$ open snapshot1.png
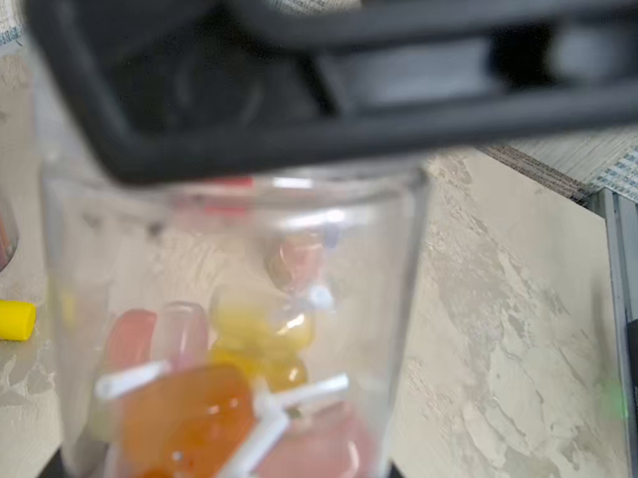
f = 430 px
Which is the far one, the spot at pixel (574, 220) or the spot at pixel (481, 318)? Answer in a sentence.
Comparing the spot at pixel (481, 318) and the spot at pixel (574, 220), the more distant object is the spot at pixel (574, 220).
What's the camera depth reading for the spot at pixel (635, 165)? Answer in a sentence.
The camera sees the spot at pixel (635, 165) at a depth of 633 millimetres.
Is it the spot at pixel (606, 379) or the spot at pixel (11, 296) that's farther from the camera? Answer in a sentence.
When the spot at pixel (606, 379) and the spot at pixel (11, 296) are compared by camera distance, the farther is the spot at pixel (606, 379).
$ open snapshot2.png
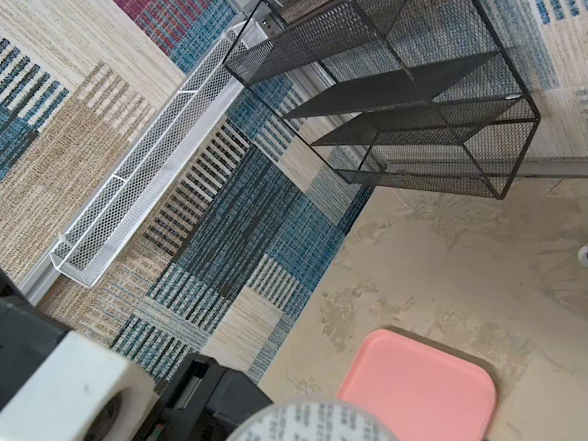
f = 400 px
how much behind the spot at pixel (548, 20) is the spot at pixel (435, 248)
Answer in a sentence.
Seen from the camera, the spot at pixel (435, 248) lies further off than the spot at pixel (548, 20) by about 185 millimetres.
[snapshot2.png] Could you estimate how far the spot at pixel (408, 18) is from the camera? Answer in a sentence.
The range from the camera to the spot at pixel (408, 18) is 556 millimetres.
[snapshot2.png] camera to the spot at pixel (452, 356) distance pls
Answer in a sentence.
The spot at pixel (452, 356) sits 485 millimetres from the camera.
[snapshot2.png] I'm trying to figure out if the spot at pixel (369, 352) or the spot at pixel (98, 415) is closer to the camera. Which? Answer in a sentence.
The spot at pixel (369, 352) and the spot at pixel (98, 415) differ in depth, and the closer of them is the spot at pixel (98, 415).
